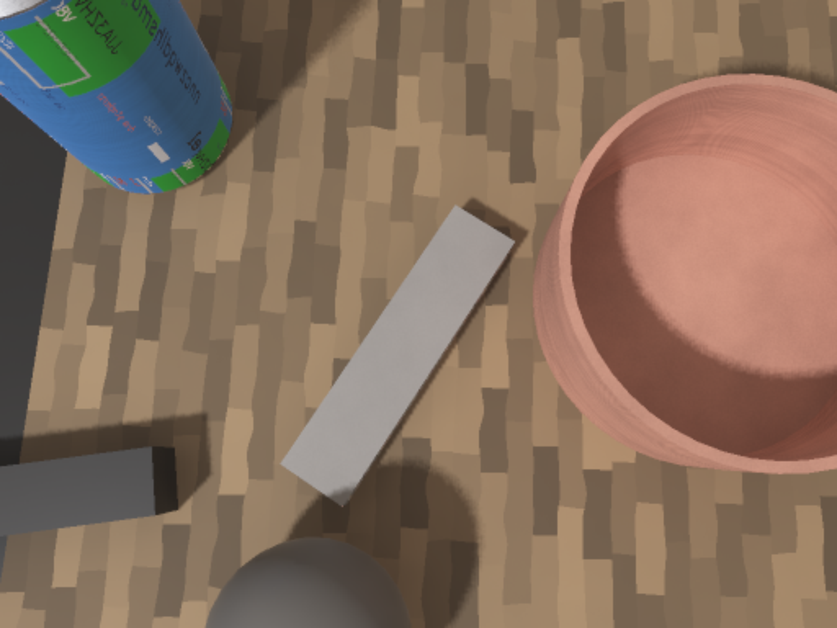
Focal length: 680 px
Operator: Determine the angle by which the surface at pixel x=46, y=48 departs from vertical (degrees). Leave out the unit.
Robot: 0
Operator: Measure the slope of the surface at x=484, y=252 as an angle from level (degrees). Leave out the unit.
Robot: 0
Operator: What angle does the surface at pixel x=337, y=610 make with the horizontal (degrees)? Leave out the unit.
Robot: 37
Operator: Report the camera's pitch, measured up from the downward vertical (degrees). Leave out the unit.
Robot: 12
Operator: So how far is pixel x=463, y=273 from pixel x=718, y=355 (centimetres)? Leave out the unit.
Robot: 10.5
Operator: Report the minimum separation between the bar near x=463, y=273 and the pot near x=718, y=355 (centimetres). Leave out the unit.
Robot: 1.1
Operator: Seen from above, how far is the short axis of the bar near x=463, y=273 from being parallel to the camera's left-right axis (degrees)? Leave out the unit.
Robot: 35
